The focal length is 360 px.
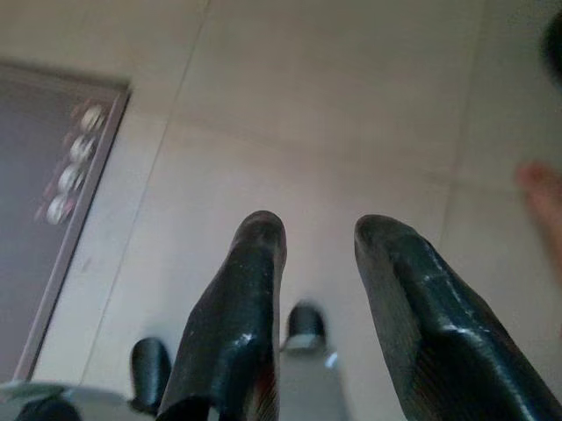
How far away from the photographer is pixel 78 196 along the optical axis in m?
0.718

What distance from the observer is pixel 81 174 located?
0.728 metres

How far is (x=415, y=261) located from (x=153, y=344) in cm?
67.5

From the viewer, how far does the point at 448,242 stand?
655 millimetres

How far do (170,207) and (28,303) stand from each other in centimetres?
32.8

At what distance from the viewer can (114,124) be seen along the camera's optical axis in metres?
0.752

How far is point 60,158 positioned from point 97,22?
0.353m

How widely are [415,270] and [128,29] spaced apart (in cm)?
95.0

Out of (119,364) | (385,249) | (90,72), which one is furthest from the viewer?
(90,72)

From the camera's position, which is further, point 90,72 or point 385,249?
point 90,72

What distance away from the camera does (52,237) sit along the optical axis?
704mm

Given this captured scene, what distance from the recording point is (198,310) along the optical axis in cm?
6.3

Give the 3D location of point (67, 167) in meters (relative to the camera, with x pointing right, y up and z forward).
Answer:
(-0.443, 0.081, 0.734)

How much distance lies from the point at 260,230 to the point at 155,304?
2.141 feet

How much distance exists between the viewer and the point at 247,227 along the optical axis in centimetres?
8.4

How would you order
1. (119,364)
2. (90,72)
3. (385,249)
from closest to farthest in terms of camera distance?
1. (385,249)
2. (119,364)
3. (90,72)

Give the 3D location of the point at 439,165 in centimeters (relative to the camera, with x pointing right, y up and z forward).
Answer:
(31.1, 8.1, 69.9)

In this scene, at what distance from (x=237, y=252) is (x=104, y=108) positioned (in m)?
0.815

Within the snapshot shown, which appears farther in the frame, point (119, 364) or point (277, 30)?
point (277, 30)

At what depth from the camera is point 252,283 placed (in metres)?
0.064

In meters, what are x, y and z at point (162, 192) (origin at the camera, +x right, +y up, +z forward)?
(-0.235, 0.027, 0.709)

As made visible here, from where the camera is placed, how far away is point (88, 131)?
752mm
